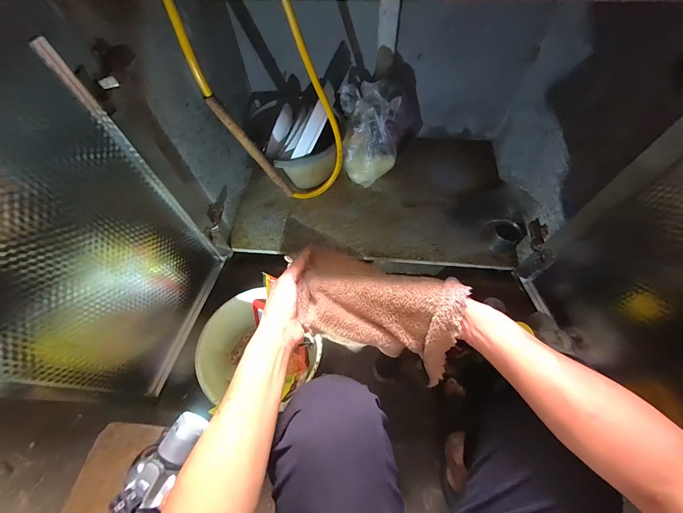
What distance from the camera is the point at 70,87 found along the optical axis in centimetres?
38.4

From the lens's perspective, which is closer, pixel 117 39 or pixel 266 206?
pixel 117 39

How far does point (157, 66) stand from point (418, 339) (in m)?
0.62

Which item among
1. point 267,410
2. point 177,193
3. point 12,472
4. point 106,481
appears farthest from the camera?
point 12,472

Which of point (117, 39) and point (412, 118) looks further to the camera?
point (412, 118)

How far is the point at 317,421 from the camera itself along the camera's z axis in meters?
0.32

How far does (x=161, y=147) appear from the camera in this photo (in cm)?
52.9

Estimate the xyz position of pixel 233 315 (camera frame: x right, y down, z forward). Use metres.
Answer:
(-0.267, 0.147, 0.721)

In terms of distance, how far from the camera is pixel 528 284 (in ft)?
2.42

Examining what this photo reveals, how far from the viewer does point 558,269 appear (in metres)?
0.70

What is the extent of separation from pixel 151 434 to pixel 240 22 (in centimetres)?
94.9

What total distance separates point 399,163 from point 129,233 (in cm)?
78.9

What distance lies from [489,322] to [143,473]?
0.50m

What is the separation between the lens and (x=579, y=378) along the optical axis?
307mm

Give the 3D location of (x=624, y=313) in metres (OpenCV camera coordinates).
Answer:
(0.597, 0.121, 0.612)

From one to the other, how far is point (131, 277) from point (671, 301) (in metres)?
1.19

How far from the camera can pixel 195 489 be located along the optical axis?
24.9 centimetres

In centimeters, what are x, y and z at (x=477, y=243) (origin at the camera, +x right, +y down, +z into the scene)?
(36.9, -3.4, 78.6)

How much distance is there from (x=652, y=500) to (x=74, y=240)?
1.02 metres

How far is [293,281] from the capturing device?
1.255ft

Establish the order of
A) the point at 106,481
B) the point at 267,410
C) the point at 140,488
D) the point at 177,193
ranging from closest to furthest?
the point at 267,410 < the point at 140,488 < the point at 106,481 < the point at 177,193

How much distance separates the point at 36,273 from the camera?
62.3 cm

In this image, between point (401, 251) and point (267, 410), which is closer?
point (267, 410)
